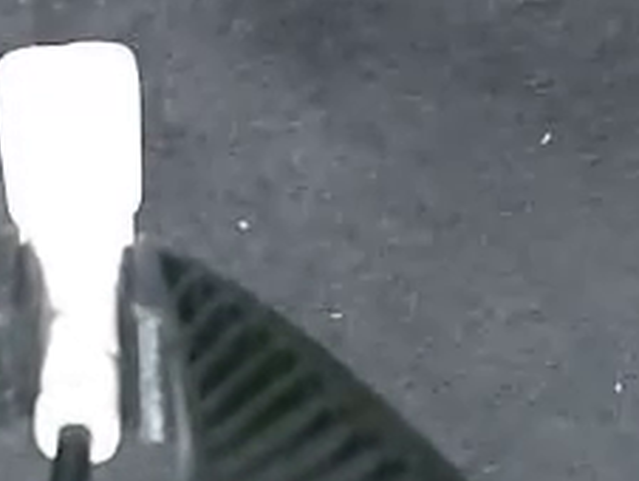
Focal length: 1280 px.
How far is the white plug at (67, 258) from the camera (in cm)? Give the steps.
True size ≈ 3.8 cm
Edge pixels: (67, 46), (67, 425)
Size in pixels = 425 − 46 = 379 px
Depth = focal length × true size ÷ size in pixels = 1280 × 3.8 ÷ 379 = 12.8 cm
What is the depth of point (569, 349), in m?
0.196
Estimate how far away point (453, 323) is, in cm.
19.5
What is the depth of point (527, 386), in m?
0.200
